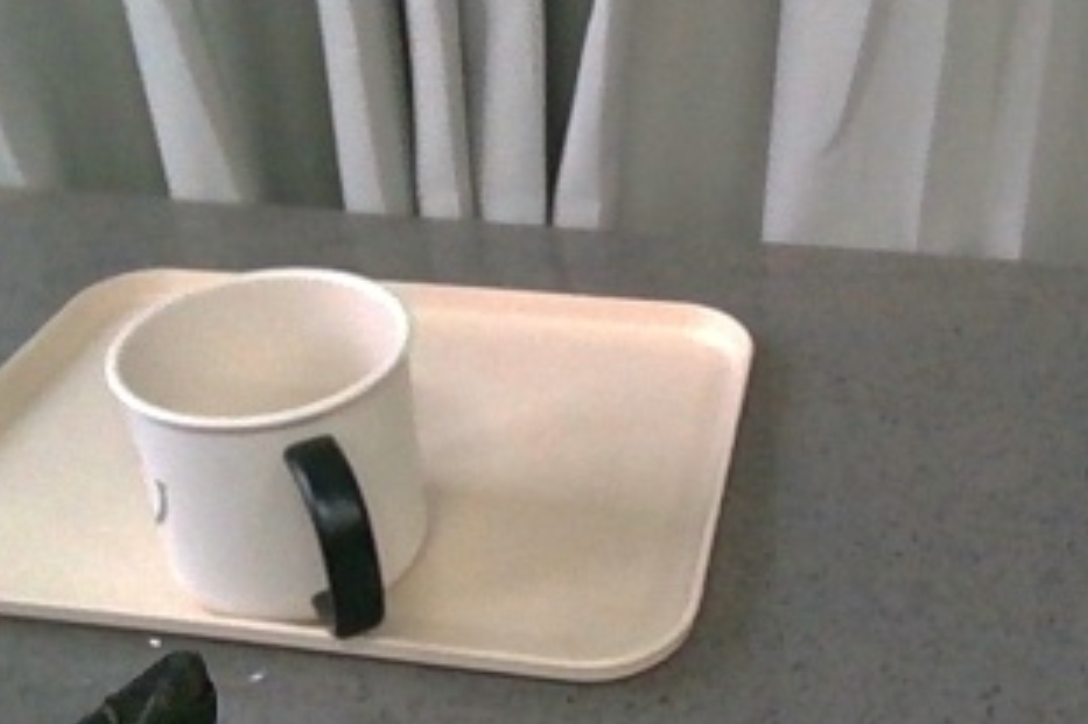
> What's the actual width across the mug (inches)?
Something like 3.3 in.
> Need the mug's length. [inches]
I'd say 4.7 in.
